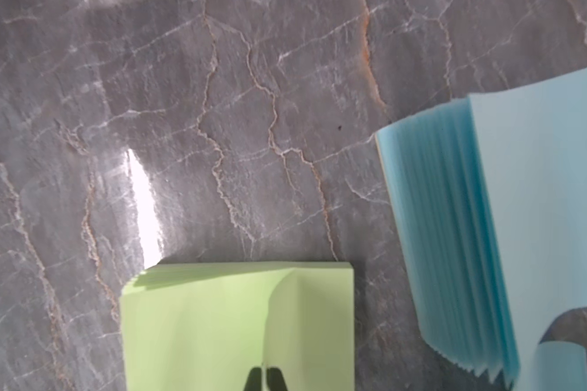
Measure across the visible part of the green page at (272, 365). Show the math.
Actual span ≈ 8.7 cm
Endpoints: (125, 371), (353, 363)
Span in pixels = √((353 - 125)² + (371 - 363)²) = 228 px
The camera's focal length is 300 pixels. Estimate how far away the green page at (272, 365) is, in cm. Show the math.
Depth = focal length · actual span / span in pixels = 300 · 8.7 / 228 = 11.4 cm
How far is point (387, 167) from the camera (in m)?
0.115
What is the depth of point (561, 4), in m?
0.111
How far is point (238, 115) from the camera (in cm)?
11.8
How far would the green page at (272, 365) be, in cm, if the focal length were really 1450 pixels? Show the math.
Depth = focal length · actual span / span in pixels = 1450 · 8.7 / 228 = 55.3 cm
